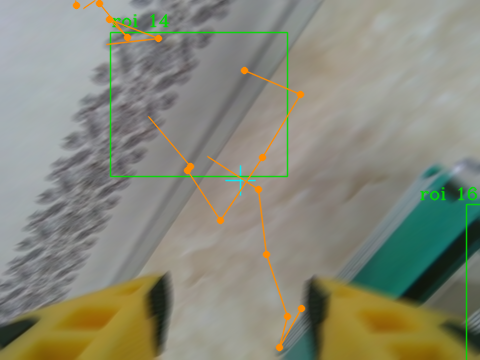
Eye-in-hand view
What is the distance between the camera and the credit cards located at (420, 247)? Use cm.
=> The camera is 10.3 centimeters from the credit cards located at (420, 247).
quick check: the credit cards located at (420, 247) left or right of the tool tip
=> The answer is right.
